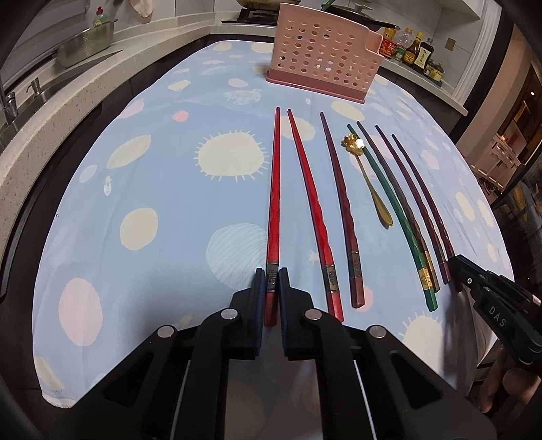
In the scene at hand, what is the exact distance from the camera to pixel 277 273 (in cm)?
12.7

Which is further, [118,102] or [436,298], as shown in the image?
[118,102]

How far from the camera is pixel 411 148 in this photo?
25.7 centimetres

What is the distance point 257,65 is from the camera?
33.3 centimetres

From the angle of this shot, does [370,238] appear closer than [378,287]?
No

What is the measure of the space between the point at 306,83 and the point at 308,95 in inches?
1.40

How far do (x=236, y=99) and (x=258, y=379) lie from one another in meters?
0.291

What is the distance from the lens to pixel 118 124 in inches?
7.23

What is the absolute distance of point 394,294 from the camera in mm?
131

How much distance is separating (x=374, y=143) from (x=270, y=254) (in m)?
0.204

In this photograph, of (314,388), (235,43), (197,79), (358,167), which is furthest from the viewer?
(235,43)

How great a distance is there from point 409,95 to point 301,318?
2.340 feet

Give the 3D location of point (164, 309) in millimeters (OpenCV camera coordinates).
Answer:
(-64, 54, 105)

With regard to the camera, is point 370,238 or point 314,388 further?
point 370,238

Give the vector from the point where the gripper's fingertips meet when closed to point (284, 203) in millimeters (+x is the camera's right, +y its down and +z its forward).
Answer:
(10, -47, 30)

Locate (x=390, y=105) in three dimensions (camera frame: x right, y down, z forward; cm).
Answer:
(26.0, -25.1, 35.1)

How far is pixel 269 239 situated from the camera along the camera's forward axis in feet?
0.464

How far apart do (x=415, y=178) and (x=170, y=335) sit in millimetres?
285

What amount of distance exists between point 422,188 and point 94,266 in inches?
13.29

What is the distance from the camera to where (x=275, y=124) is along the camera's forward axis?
0.712 feet

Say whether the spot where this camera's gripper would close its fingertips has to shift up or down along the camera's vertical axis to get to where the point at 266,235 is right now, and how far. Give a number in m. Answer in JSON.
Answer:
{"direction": "up", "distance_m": 0.024}

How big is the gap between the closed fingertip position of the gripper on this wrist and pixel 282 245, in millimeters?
21

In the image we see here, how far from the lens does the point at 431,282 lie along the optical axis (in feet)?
0.449

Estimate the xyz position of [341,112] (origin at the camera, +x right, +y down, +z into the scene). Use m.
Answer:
(0.105, -0.160, 0.268)

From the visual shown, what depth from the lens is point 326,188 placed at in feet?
0.578

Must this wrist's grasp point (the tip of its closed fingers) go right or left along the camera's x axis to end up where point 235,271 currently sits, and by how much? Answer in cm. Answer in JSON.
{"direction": "left", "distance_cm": 2.2}

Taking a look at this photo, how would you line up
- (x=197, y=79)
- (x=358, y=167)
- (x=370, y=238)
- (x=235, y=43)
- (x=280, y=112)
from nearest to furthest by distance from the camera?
(x=370, y=238), (x=358, y=167), (x=280, y=112), (x=197, y=79), (x=235, y=43)
